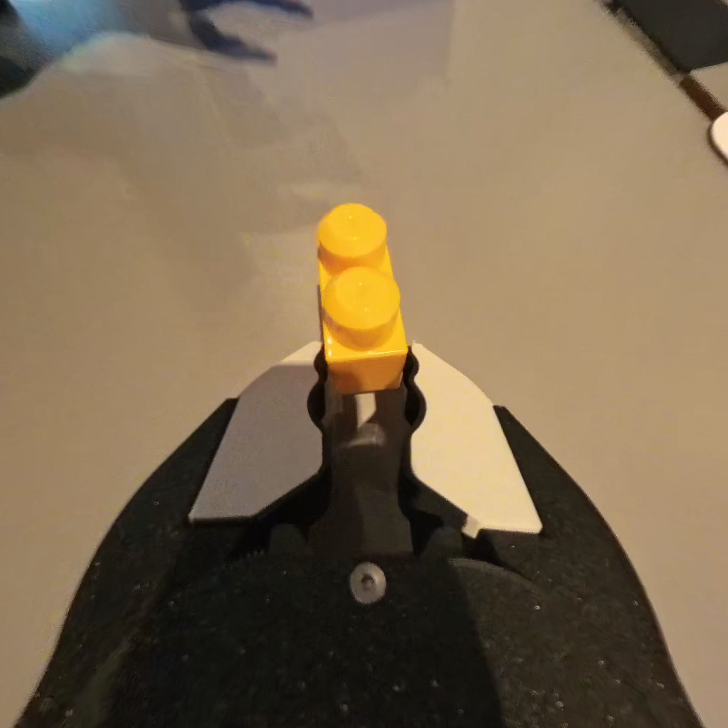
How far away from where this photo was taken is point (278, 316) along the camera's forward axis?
0.625ft

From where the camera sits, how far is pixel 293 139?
23.5 cm

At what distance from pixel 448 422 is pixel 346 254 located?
0.236 feet

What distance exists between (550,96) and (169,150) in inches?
11.85

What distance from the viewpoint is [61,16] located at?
0.276m

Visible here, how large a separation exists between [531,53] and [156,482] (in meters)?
0.402

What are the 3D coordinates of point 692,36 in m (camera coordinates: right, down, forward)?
(0.292, -0.292, 0.276)

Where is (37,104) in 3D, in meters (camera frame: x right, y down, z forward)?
(-0.252, -0.201, 0.242)

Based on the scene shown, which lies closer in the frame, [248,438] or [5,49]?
[248,438]

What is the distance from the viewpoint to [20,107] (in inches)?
9.49

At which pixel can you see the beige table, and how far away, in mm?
[156, 276], 198 mm

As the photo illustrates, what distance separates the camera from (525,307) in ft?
0.636

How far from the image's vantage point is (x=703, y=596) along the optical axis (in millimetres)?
147

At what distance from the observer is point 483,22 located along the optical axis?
280 millimetres

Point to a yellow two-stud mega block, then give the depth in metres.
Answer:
(362, 312), 0.102 metres

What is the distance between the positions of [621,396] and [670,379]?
0.033 meters

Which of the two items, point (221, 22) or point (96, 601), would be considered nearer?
point (96, 601)

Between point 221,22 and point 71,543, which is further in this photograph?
point 221,22

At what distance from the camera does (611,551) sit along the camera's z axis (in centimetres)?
5.6
